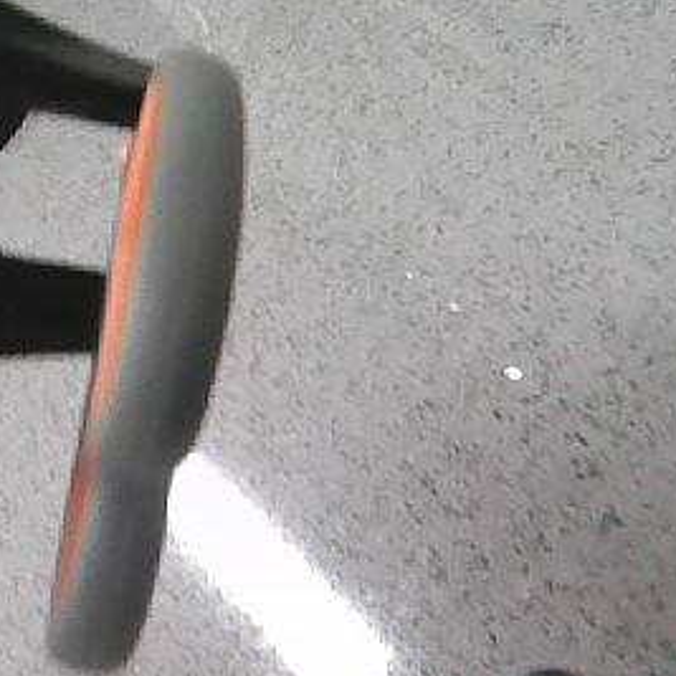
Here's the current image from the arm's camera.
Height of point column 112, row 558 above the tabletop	21.6 cm
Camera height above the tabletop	30.4 cm
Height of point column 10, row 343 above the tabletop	21.2 cm
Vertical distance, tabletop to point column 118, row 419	22.9 cm
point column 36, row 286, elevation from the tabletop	21.2 cm
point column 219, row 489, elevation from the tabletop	0.0 cm
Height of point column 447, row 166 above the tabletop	0.0 cm
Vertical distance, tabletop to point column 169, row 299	23.5 cm
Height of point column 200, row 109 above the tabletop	23.9 cm
